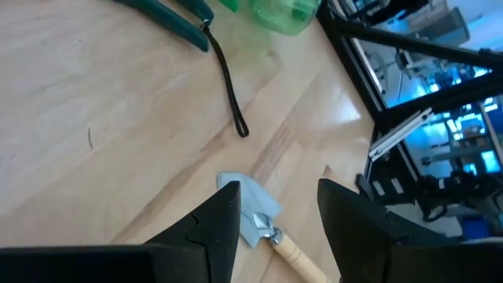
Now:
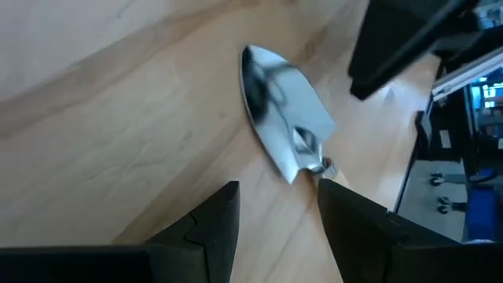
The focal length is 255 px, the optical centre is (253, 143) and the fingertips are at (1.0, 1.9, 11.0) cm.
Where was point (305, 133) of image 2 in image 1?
[261, 215]
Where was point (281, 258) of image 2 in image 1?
out of view
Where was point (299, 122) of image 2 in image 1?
[256, 209]
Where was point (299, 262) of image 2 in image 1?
out of view
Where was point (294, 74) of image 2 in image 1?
[250, 181]
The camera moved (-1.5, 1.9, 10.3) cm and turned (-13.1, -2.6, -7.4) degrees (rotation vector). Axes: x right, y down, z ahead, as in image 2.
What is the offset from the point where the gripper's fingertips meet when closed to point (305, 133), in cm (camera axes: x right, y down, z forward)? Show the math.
Same point in image 1: (261, 215)
Lens distortion: small
Corrected for the turn = (261, 215) rotated by (13.1, 2.6, 7.4) degrees = (267, 156)
Shift in x = 267 - 305 = -38 px
Pixels from centre = 267 - 253 = 14 px
Depth = (focal length × move right - pixels from centre × move ahead) / shift = (255 × (-1.5) - 14 × 10.3) / (-38) = (-382.5 - 144.2) / (-38) = -526.7 / (-38) = 13.9 cm
Right of the camera = (x - centre x) × depth / focal length = (305 - 253) × 13.9 / 255 = 2.8 cm
Down from the camera = (y - centre y) × depth / focal length = (133 - 143) × 13.9 / 255 = -0.5 cm
Offset = (right, down, depth) - fingertips = (2.8, -0.5, 13.9) - (1.0, 1.9, 11.0) = (1.8, -2.4, 2.9) cm
Between the fingers? no
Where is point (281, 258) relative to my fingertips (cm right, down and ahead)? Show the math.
Same point in image 1: out of view, so can't triangulate
Depth ≈ 12.6 cm
Right of the camera = (x - centre x) × depth / focal length = (281 - 253) × 12.6 / 255 = 1.4 cm
Down from the camera = (y - centre y) × depth / focal length = (258 - 143) × 12.6 / 255 = 5.7 cm
Offset = (right, down, depth) - fingertips = (1.4, 5.7, 12.6) - (1.0, 1.9, 11.0) = (0.4, 3.8, 1.6) cm
Between the fingers? no
